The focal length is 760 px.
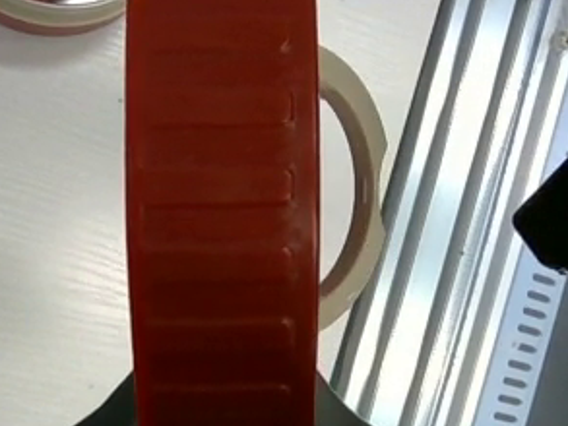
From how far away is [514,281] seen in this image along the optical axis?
0.47m

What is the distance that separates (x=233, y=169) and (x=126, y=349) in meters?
0.32

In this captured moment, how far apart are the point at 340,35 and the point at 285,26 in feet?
1.16

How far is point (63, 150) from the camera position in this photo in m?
0.36

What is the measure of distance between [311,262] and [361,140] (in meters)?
0.07

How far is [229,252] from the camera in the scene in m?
0.08

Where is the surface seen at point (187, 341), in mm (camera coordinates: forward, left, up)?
(77, 10, -13)

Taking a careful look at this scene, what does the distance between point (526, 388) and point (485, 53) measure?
8.06 inches

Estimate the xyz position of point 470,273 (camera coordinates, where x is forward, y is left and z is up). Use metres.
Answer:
(0.457, -0.109, -0.037)

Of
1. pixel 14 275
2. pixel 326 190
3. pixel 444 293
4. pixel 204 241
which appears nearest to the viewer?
pixel 204 241

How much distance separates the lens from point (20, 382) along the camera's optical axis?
1.170 ft

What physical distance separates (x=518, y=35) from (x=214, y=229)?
429 mm

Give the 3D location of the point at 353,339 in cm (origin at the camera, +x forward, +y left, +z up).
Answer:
(42.9, -3.9, -7.2)

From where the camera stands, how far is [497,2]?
460 mm

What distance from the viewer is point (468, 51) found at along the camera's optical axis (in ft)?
1.49

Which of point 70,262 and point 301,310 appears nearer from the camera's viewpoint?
point 301,310

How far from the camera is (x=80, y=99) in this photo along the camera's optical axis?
0.37m

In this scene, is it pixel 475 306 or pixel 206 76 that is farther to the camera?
pixel 475 306

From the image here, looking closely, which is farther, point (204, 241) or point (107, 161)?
point (107, 161)

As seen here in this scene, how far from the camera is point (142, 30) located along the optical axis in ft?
0.25

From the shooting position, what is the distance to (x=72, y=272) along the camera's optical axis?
366 mm

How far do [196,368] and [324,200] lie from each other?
0.34 m

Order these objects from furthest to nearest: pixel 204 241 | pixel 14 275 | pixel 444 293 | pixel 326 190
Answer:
pixel 444 293 > pixel 326 190 > pixel 14 275 > pixel 204 241
